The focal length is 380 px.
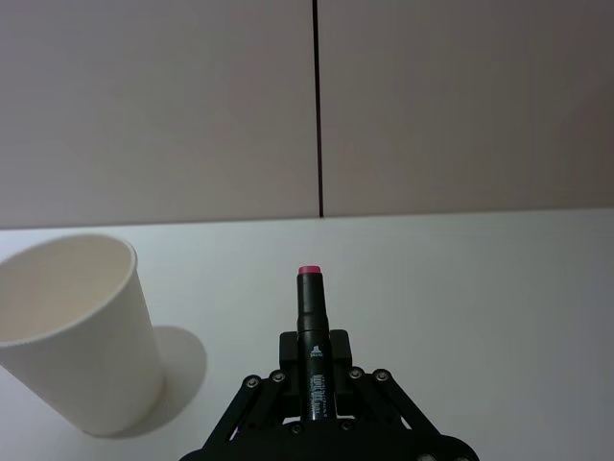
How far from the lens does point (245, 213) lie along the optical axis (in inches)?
18.28

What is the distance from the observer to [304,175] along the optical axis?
42.9 centimetres

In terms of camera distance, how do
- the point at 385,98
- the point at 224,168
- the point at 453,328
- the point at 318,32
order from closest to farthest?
the point at 453,328 < the point at 318,32 < the point at 385,98 < the point at 224,168

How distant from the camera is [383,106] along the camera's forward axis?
377 millimetres

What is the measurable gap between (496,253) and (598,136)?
0.619 feet

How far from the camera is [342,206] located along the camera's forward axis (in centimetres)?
45.8

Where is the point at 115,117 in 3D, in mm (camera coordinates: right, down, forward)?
(-194, -116, 384)

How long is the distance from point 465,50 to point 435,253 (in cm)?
18.7

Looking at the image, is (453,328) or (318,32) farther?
(318,32)

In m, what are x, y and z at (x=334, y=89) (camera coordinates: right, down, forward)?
(0.029, -0.137, 0.366)

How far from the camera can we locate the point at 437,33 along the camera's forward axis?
1.091 ft

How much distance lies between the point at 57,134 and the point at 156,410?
0.311 m

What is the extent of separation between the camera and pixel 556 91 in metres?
0.366

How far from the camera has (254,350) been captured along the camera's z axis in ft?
0.916

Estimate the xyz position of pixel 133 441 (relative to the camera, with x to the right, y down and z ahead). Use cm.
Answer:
(-10.7, 13.2, 23.5)

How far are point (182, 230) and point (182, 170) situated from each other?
79 millimetres

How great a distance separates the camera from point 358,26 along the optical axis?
330mm

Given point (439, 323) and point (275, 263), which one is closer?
point (439, 323)

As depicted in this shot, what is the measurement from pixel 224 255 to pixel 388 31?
0.250m

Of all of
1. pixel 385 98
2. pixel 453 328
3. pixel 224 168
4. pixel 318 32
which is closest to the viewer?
pixel 453 328

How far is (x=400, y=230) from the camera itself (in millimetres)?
372

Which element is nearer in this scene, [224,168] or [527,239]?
[527,239]

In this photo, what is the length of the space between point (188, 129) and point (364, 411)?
1.126ft
